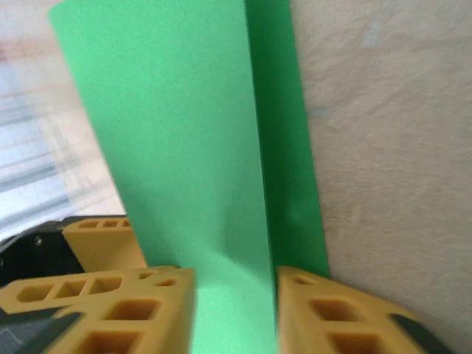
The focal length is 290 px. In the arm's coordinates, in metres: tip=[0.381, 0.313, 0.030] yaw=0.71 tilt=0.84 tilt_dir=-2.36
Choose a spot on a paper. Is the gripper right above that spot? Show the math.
Paper: at (184, 147)
Where the gripper would land: (244, 274)
Error right in the image ≈ -0.025 m
Error up in the image ≈ 0.039 m
Image right, in the arm's axes = (cos(yaw), sin(yaw)) = (cos(0.71), sin(0.71)) = (0.758, 0.652)
Image up, in the arm's axes = (-sin(yaw), cos(yaw)) = (-0.652, 0.758)
Move = error right × image right + error up × image up = -0.025 × (0.758, 0.652) + 0.039 × (-0.652, 0.758) = (-0.044, 0.013) m
Goal = tip + move = (0.381, 0.313) + (-0.044, 0.013) = (0.337, 0.326) m
Length of the move = √((-0.044)² + 0.013²) = 0.046 m
Lined up (within 0.02 m)? 0.046 ≥ 0.02, so no
